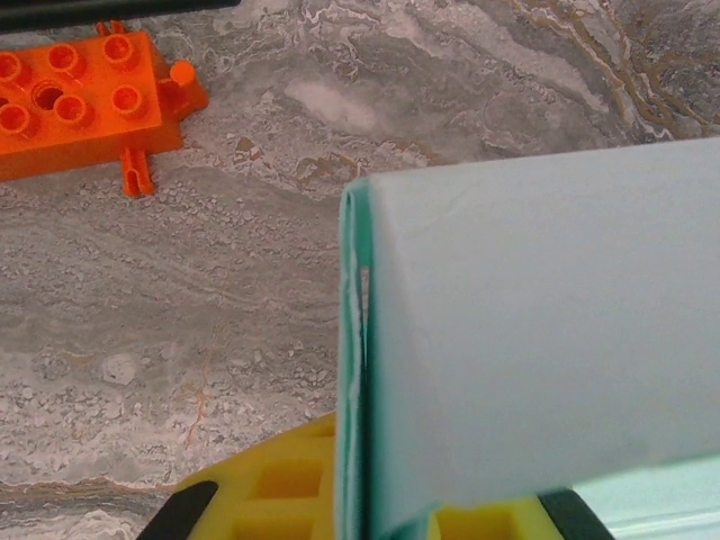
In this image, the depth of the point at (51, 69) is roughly 129 millimeters.
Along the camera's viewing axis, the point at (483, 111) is 160 millimeters out.
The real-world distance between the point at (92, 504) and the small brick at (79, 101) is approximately 125 millimeters.
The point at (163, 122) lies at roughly 135 millimeters from the camera.
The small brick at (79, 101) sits 130 millimeters from the camera.
